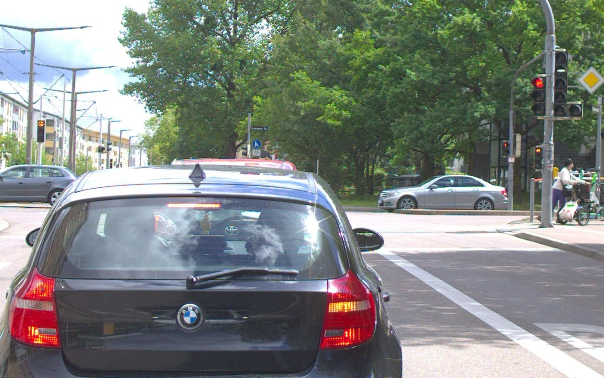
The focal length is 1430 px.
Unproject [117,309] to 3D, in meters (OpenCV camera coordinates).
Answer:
(-0.68, 0.44, 5.29)

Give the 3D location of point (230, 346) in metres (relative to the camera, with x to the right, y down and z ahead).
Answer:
(-0.27, 0.58, 5.29)

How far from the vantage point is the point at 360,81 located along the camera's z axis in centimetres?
6817

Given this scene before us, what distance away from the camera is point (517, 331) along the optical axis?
12.5 metres

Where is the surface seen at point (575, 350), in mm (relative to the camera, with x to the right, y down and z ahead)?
(2138, 1252, 11215)

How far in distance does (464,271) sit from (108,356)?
47.2 feet

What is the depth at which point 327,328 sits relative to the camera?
17.7ft

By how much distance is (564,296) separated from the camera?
52.0 ft

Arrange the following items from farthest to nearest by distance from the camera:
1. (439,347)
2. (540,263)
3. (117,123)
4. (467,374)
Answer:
(117,123), (540,263), (439,347), (467,374)

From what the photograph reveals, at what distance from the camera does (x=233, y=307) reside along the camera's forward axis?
209 inches

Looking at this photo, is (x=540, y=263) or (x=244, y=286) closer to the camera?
(x=244, y=286)

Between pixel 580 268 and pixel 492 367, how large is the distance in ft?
32.2

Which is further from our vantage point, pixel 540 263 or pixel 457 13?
pixel 457 13

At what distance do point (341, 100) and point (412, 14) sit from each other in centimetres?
648

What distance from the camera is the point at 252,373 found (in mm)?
5322

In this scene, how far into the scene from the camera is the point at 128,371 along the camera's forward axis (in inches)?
208

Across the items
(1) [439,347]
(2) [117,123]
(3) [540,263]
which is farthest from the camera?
(2) [117,123]

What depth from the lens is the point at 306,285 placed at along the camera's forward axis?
17.6 feet

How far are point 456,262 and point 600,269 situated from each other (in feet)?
6.93

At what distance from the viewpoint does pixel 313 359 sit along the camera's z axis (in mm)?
5305

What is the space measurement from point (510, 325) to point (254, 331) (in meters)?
7.86

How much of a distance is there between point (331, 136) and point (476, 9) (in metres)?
12.5

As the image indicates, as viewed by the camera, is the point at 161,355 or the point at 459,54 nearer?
the point at 161,355
